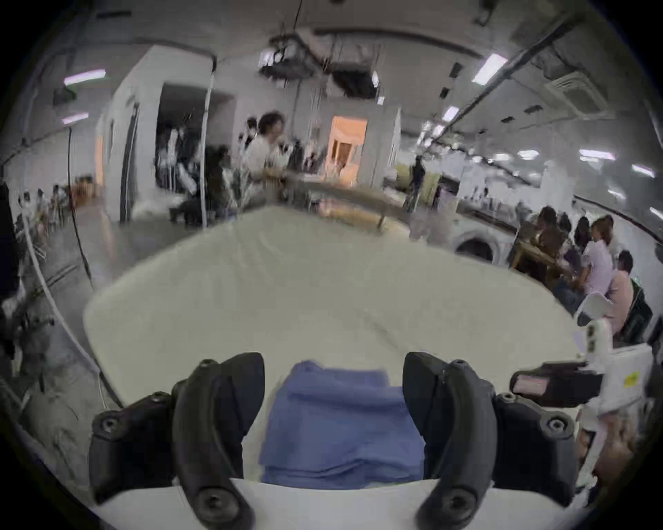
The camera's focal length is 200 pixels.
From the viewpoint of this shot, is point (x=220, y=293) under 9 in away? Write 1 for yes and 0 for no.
0
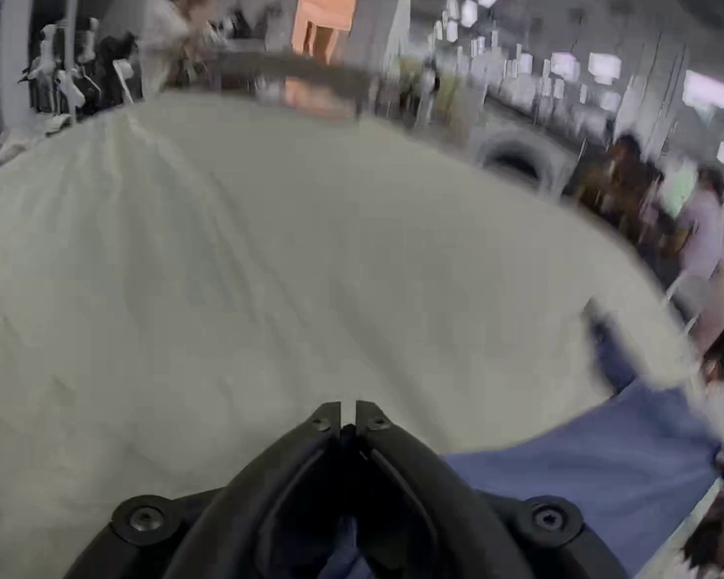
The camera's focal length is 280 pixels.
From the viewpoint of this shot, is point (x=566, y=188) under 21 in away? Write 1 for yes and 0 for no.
0
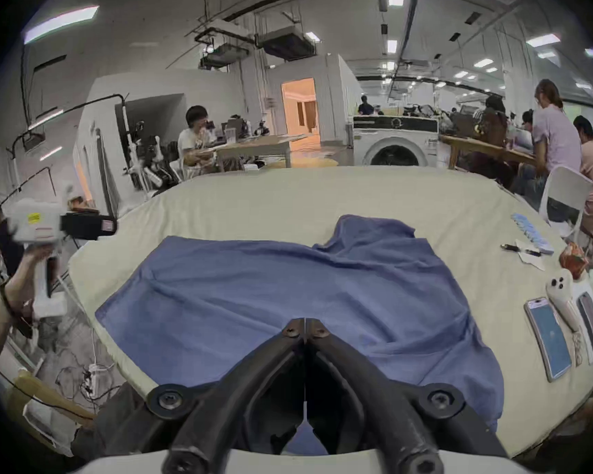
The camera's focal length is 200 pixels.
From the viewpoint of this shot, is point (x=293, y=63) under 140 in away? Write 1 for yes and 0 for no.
0
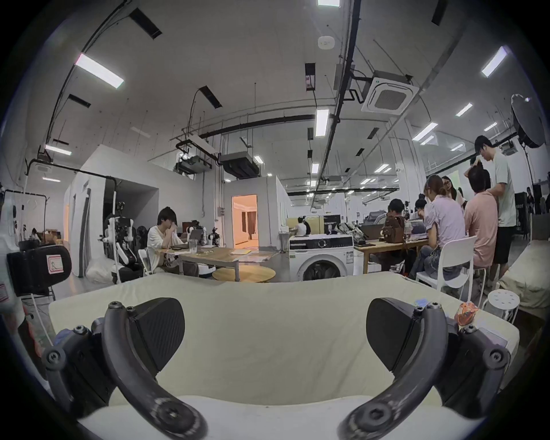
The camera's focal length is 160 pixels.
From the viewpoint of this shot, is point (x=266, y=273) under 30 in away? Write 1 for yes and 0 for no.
0
